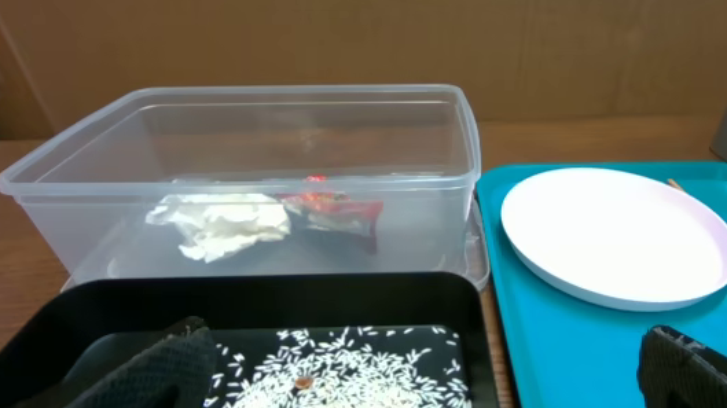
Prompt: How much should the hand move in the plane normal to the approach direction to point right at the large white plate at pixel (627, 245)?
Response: right by 168 millimetres and down by 138 millimetres

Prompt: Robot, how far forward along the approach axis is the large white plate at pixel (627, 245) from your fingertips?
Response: ~244 millimetres

